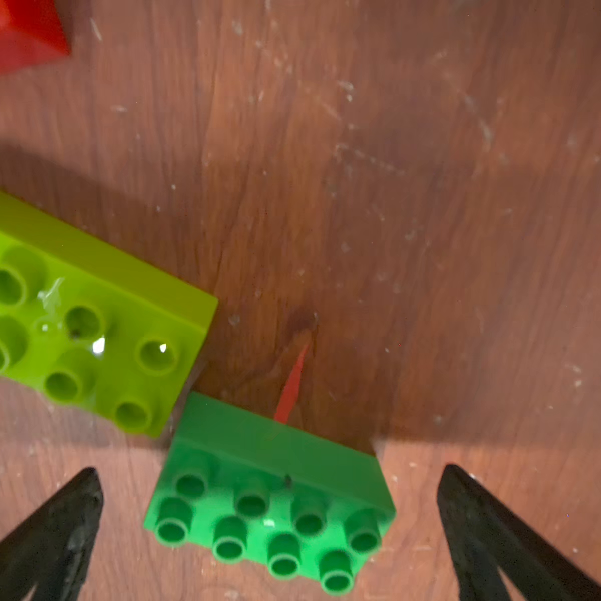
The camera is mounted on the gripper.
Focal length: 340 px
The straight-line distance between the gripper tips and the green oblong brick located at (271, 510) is 0.8 centimeters.
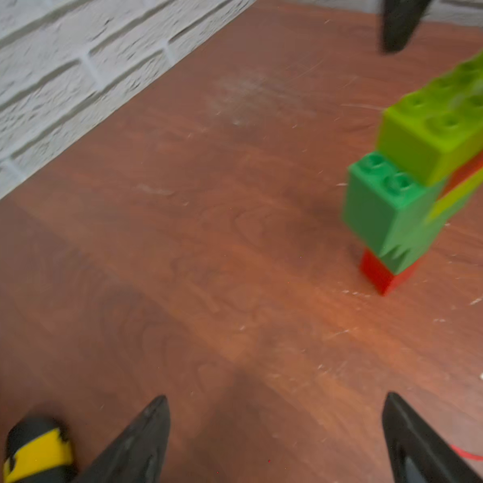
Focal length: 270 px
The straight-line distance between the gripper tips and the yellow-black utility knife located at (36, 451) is 20.6 centimeters.
